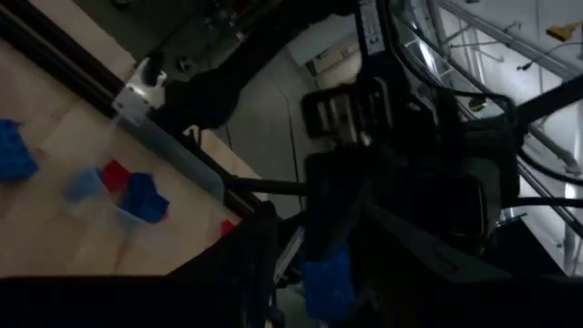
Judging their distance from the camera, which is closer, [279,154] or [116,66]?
[116,66]

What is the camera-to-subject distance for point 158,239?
43.4 centimetres

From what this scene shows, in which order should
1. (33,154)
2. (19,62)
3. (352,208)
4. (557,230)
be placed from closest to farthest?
(352,208)
(33,154)
(19,62)
(557,230)

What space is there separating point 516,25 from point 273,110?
2.594m

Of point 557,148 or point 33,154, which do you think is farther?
point 557,148

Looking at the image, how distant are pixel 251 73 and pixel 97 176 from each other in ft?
0.836

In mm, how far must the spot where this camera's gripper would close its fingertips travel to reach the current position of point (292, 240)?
594

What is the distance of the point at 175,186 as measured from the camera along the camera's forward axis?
519mm

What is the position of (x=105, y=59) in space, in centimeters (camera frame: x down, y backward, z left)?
(-18.2, -49.7, 32.1)

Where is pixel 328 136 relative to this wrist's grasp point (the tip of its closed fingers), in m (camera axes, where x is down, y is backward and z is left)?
(-0.041, -0.100, -0.014)

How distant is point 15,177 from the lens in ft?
1.008

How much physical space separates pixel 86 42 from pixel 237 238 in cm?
56.1

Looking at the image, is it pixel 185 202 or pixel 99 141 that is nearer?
pixel 99 141

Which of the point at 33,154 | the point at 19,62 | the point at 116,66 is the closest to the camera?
the point at 33,154

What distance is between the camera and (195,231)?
20.04 inches

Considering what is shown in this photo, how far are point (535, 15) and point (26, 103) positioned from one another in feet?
12.325

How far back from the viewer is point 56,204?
1.098ft

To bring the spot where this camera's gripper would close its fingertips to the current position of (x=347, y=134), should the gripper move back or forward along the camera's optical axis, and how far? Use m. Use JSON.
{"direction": "forward", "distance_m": 0.089}

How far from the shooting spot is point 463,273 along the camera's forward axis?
58 millimetres

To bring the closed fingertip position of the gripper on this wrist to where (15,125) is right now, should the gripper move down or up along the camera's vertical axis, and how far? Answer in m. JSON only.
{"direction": "up", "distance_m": 0.064}

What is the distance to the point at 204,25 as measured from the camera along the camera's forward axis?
2.694 metres

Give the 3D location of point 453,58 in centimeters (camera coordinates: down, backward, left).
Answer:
(-142.7, -386.6, -211.0)

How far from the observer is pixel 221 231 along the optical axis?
1.819 feet

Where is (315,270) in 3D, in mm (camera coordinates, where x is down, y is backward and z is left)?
(51, -145, -11)

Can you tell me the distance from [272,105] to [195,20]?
107.9 centimetres

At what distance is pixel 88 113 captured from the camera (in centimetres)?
43.0

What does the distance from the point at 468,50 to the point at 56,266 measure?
4.417m
